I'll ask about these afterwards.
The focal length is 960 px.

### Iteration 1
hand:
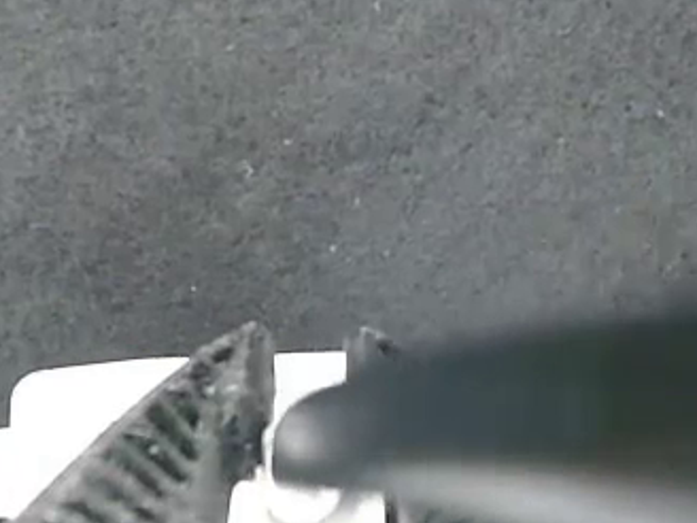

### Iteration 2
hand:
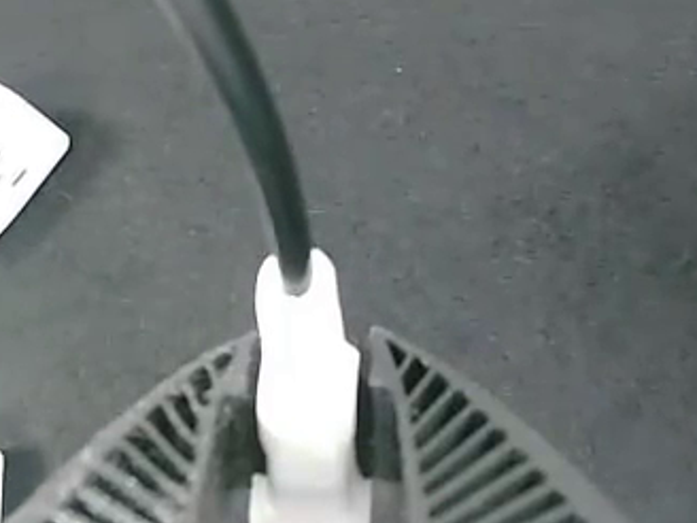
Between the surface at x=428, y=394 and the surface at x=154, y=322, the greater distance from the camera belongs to the surface at x=154, y=322.
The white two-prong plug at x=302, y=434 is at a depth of 12.4 cm.
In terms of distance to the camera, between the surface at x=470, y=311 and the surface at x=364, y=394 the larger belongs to the surface at x=470, y=311.
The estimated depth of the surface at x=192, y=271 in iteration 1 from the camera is 14.5 cm.
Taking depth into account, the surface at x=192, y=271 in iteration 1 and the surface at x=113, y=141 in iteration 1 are 2.3 cm apart.
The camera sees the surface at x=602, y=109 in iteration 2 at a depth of 24.4 cm.
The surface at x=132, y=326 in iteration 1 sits 14.4 cm from the camera.
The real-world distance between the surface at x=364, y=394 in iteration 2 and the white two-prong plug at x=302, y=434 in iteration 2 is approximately 1.0 cm.
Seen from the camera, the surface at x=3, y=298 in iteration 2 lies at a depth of 28.7 cm.
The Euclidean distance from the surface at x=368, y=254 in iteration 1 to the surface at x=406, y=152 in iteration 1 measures 1.7 cm.
